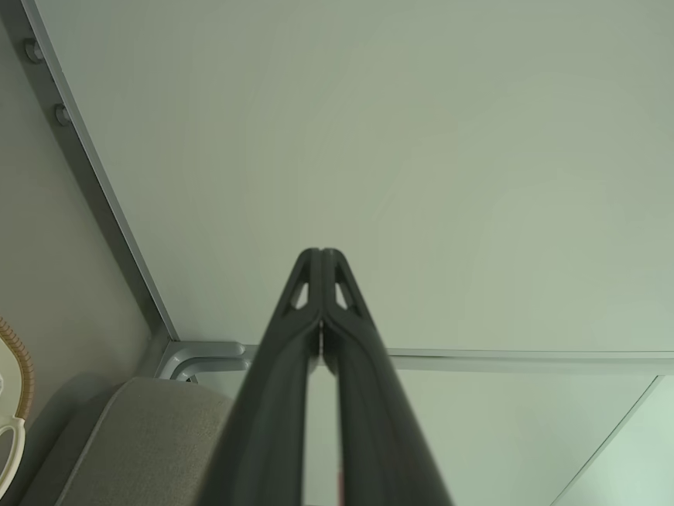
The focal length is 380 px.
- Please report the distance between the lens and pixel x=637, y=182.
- Approximately 57.1 centimetres
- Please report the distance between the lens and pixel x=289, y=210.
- Approximately 64.3 centimetres
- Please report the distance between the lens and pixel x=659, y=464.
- Approximately 109.2 centimetres
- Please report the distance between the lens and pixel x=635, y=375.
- Approximately 86.9 centimetres
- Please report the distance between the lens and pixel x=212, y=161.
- Approximately 59.2 centimetres
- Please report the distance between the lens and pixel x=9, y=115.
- Approximately 50.7 centimetres
